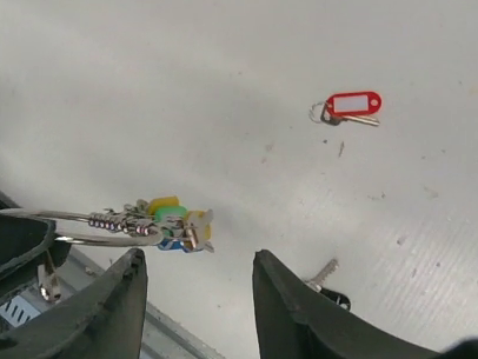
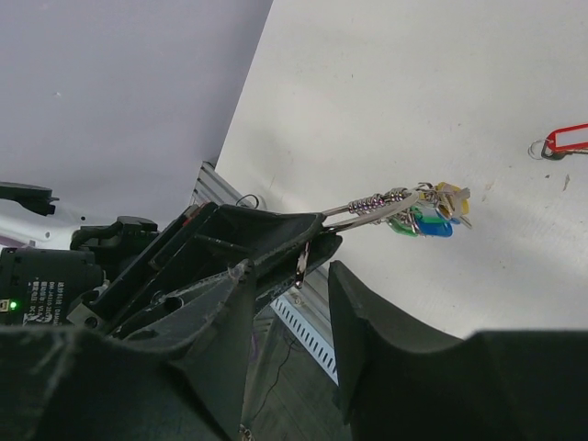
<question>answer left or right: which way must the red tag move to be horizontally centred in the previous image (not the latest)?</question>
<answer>left</answer>
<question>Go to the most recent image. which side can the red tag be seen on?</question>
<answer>right</answer>
